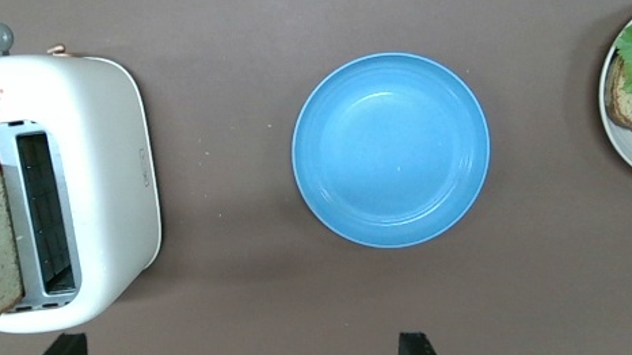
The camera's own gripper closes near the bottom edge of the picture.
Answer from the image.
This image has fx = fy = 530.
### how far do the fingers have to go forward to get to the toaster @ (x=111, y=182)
27.0 cm

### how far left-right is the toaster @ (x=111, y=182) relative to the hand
left by 12.7 cm

